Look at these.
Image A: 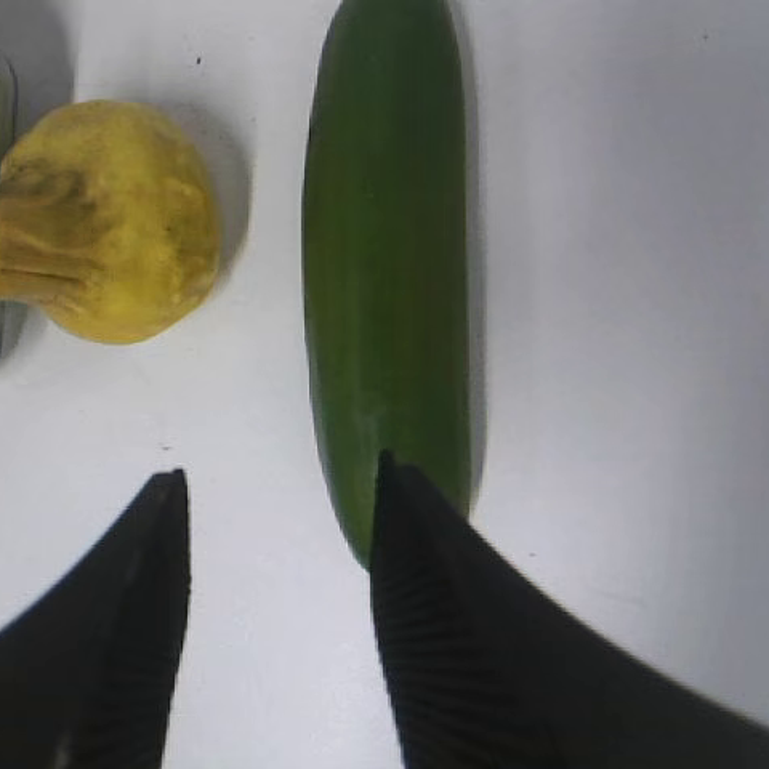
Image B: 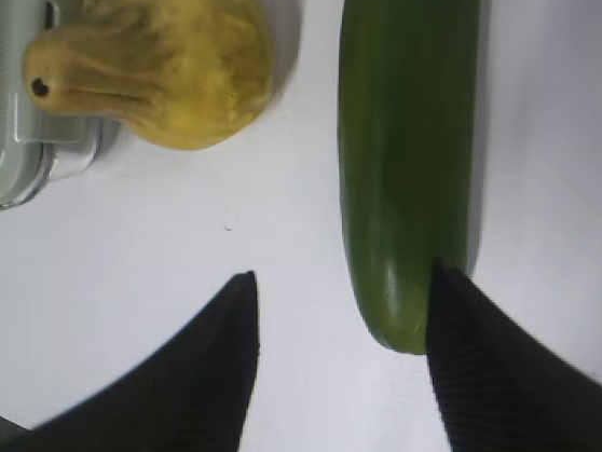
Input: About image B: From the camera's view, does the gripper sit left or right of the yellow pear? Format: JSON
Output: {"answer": "right"}
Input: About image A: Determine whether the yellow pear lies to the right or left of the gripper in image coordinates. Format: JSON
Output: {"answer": "left"}
